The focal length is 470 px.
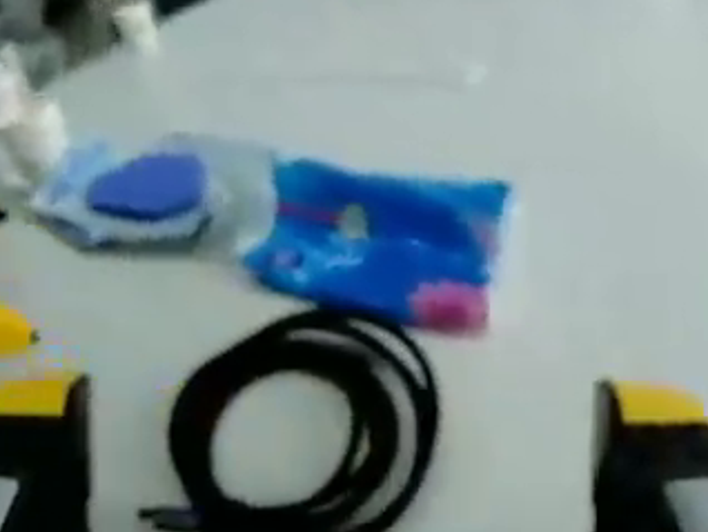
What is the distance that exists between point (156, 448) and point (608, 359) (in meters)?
0.196

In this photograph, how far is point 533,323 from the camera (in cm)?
20.5

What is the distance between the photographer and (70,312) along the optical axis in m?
0.253

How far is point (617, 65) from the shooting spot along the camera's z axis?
0.383 m

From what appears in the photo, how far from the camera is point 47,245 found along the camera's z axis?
1.016 feet

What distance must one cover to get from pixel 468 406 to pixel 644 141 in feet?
0.786

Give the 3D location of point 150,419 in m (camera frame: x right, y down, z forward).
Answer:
(-0.091, 0.074, 0.196)

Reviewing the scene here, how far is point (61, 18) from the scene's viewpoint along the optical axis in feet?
11.333

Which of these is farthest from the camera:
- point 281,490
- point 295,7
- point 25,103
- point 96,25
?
point 96,25

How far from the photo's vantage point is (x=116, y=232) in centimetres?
29.2

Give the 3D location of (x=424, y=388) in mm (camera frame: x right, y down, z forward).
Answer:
(27, 49, 181)

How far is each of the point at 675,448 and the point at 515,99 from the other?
0.343 meters

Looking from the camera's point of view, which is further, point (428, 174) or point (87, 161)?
point (87, 161)

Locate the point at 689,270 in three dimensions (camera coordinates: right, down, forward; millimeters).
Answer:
(174, 11, 203)

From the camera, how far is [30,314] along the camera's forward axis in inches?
10.03

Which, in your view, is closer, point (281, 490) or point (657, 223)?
point (281, 490)

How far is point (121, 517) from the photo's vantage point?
0.160m

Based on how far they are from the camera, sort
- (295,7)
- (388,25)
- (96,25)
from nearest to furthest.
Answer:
1. (388,25)
2. (295,7)
3. (96,25)

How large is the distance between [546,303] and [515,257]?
0.035 meters

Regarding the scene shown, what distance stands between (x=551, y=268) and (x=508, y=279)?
0.077ft

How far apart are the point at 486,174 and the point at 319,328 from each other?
5.98 inches

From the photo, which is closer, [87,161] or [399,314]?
[399,314]

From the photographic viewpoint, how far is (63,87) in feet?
2.164
